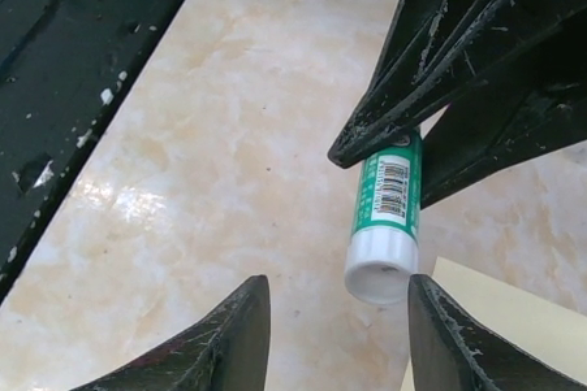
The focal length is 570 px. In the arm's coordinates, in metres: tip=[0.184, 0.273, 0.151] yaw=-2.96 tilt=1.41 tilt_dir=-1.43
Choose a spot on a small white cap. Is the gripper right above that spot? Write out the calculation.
Small white cap: at (383, 252)
Going straight down, the gripper lands at: (339, 291)
Offset right in the picture ≈ 0.008 m
Offset up in the picture ≈ 0.007 m
Picture right, in the arm's axes = (cos(yaw), sin(yaw)) = (cos(-2.96), sin(-2.96)) = (-0.984, -0.181)
Picture up, in the arm's axes = (-sin(yaw), cos(yaw)) = (0.181, -0.984)
Move = offset right × picture right + offset up × picture up = 0.008 × (-0.984, -0.181) + 0.007 × (0.181, -0.984) = (-0.007, -0.008) m
Goal = tip + move = (0.184, 0.273) + (-0.007, -0.008) = (0.177, 0.265) m
Length of the move = √((-0.007)² + (-0.008)²) = 0.011 m
Lined up (within 0.02 m)? 0.011 < 0.02, so yes
